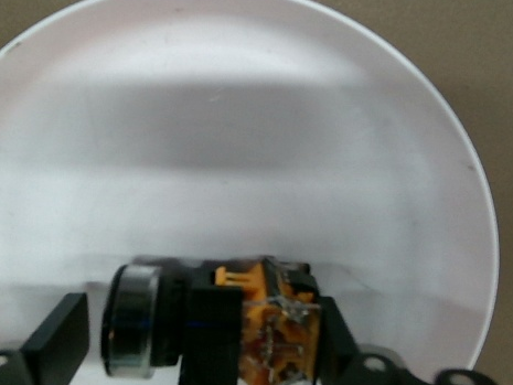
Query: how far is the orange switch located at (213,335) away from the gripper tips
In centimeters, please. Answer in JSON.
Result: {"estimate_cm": 3.6}
